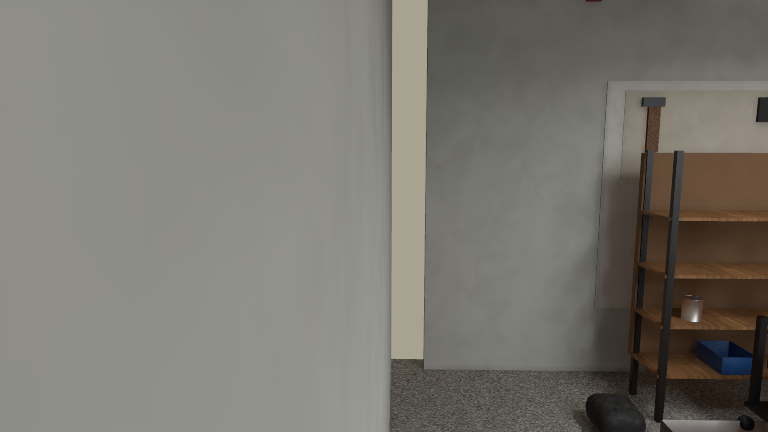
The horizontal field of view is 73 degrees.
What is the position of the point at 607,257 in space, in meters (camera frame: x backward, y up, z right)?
(-6.090, -0.482, 2.598)

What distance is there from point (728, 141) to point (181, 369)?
22.912 feet

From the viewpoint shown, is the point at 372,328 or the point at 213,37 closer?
the point at 213,37

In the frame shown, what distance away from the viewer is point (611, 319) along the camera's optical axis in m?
6.211

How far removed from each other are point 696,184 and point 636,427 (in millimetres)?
2512

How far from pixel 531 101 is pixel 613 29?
3.810 feet

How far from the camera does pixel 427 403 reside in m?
5.518

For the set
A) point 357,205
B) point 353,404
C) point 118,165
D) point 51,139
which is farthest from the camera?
point 357,205

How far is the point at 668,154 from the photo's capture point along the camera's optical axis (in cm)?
536.3

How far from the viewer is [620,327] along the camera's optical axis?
244.96 inches

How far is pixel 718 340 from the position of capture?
561.8 cm

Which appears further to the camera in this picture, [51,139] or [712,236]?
[712,236]

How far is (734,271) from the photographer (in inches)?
201.06

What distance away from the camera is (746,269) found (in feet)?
17.023

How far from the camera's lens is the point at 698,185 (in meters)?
5.398

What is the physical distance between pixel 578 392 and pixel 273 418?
20.355ft

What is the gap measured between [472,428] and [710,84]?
4.520m

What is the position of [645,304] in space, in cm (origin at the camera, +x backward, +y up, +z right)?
(-558.4, -94.3, 278.7)

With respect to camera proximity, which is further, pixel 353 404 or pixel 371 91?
pixel 371 91

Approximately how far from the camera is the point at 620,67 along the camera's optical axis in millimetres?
5814

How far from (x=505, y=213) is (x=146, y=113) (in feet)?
20.075

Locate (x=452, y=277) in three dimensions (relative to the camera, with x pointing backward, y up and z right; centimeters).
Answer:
(-618.9, -72.6, 80.9)

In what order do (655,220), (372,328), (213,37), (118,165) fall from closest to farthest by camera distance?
(118,165) < (213,37) < (372,328) < (655,220)
